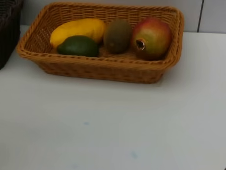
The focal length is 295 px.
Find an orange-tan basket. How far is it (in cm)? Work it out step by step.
Position in the image: (100, 71)
Opposite edges: (20, 39), (182, 46)
Size in pixels = sqrt((182 - 20)**2 + (46 - 39)**2) = 162 px
True size ~ 29.9 cm
Distance = focal length * true size / size in pixels = 295 * 29.9 / 162 = 54.4 cm
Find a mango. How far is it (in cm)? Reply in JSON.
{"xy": [77, 28], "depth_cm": 60.8}
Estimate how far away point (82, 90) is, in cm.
56.0
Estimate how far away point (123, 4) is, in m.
0.665
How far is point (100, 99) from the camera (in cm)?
53.9
